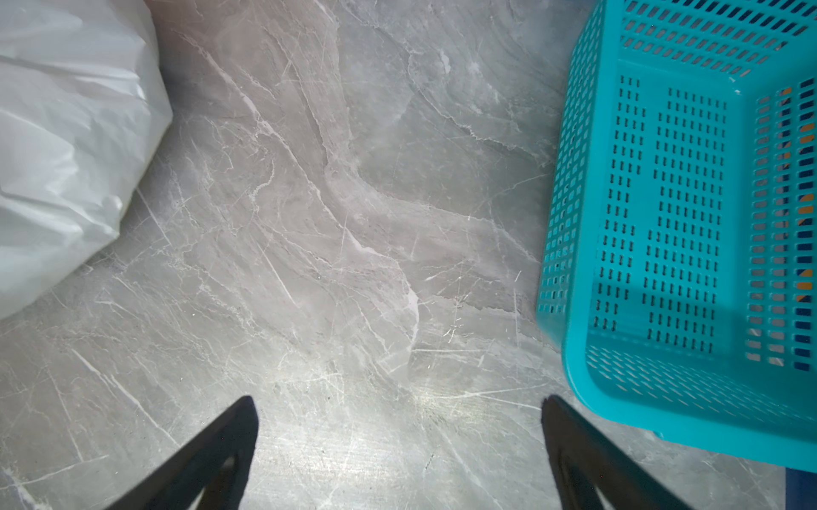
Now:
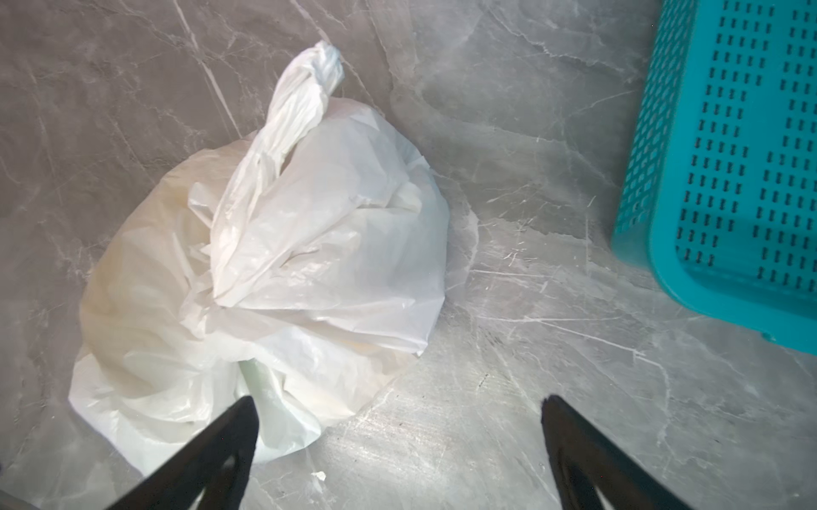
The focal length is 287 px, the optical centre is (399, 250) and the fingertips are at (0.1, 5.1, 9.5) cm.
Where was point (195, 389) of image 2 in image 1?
out of view
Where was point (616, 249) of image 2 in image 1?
[540, 321]
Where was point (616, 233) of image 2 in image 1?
[539, 307]
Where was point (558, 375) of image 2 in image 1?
[497, 446]
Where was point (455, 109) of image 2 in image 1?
[390, 186]
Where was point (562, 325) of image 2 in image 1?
[499, 397]
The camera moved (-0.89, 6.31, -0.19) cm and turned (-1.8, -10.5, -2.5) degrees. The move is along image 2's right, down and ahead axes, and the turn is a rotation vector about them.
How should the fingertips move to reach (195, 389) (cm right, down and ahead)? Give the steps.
Match in image 1: out of view, so can't triangulate
Depth by eye: about 17.7 cm
Right of the camera: about -12.7 cm
Down from the camera: about 8.1 cm
Offset = (right, down, depth) - fingertips = (-12.7, 8.1, 17.7) - (0.1, 5.1, 9.5) = (-12.8, 3.0, 8.2) cm
If I closed now, would that point be between the fingertips? no
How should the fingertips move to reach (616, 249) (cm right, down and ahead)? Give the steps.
Match in image 1: (540, 321)
Lens distortion: small
Corrected for the turn = (540, 321) rotated by (1.8, 10.5, 2.5) degrees = (607, 327)
Disparity in y = 327 - 249 = 78 px
Pixels from centre = 327 - 250 = 77 px
Depth = (focal length * move down - pixels from centre * move ahead) / disparity = (287 * 6.31 - 77 * (-0.19)) / 78 = (1810.97 - (-14.63)) / 78 = 1825.6 / 78 = 23.4 cm
Right of the camera = (x - centre x) * depth / focal length = (616 - 399) * 23.4 / 287 = 17.7 cm
Down from the camera = (y - centre y) * depth / focal length = (249 - 250) * 23.4 / 287 = -0.1 cm
Offset = (right, down, depth) - fingertips = (17.7, -0.1, 23.4) - (0.1, 5.1, 9.5) = (17.6, -5.2, 13.9) cm
If I closed now, would that point be between the fingertips? no
